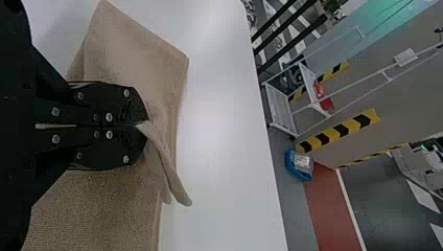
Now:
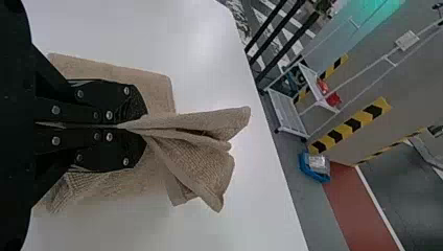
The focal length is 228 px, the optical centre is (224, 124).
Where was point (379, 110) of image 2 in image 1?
[368, 120]
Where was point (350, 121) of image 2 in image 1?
[339, 127]
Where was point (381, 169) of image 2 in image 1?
[360, 176]
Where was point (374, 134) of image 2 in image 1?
[359, 142]
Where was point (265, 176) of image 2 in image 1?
[257, 173]
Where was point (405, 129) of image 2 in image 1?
[389, 141]
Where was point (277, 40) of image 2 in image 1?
[281, 35]
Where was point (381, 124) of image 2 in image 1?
[368, 134]
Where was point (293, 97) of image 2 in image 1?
[288, 95]
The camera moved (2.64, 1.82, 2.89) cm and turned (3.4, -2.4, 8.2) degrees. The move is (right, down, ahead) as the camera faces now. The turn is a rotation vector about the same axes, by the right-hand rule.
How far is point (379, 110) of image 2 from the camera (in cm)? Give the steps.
Same point in image 1: (368, 120)
Lens distortion: small
Without the rotation = (368, 120) rotated by (-3.4, 2.4, -8.2) degrees = (380, 112)
Shift in y = 112 - 110 = 2 px, too small to triangulate
Depth ≈ 186.2 cm
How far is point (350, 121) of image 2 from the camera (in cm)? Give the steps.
Same point in image 1: (339, 127)
Lens distortion: small
Without the rotation = (339, 127) rotated by (-3.4, 2.4, -8.2) degrees = (351, 123)
Shift in y = 123 - 121 = 2 px, too small to triangulate
Depth ≈ 202.3 cm
